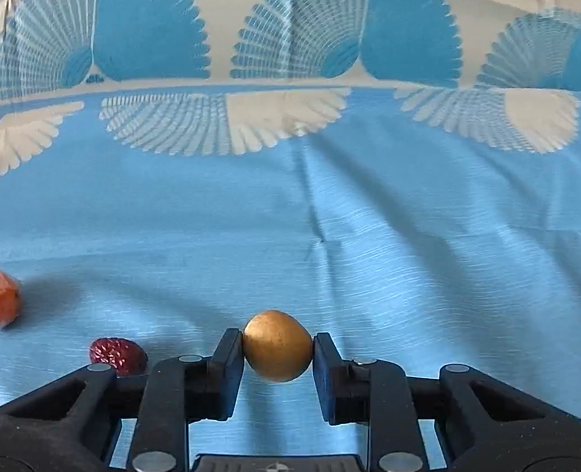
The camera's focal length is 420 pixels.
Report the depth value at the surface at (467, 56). About 43.6 centimeters.
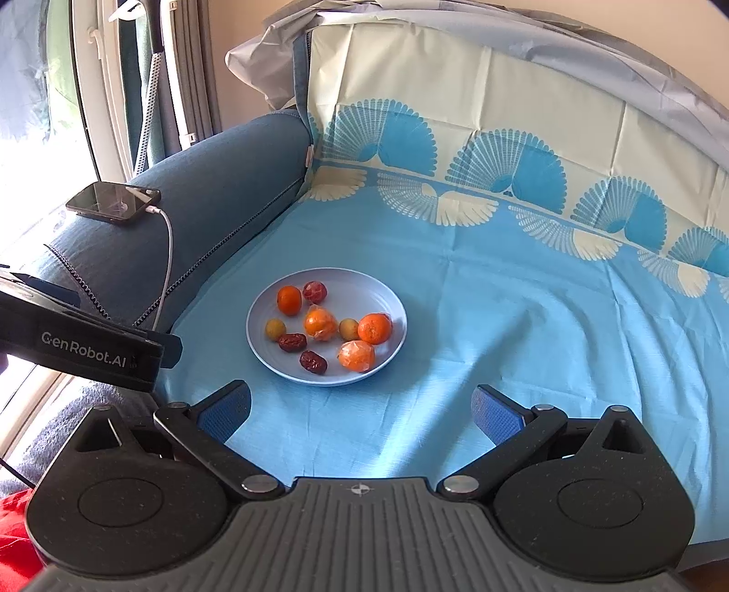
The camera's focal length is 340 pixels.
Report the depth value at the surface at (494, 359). About 38.7 centimeters.
